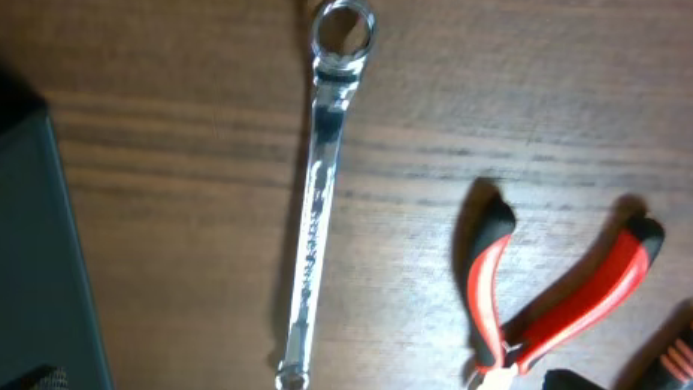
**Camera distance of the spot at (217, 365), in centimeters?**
Maybe 21.3 cm.

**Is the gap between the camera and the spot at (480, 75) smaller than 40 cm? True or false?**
True

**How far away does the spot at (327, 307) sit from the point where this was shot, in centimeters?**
About 20.0 cm.

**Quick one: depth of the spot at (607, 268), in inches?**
Somewhere near 7.6 in.

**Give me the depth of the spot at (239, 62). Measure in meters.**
I'd estimate 0.147 m.

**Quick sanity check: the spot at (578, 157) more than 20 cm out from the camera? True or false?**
False

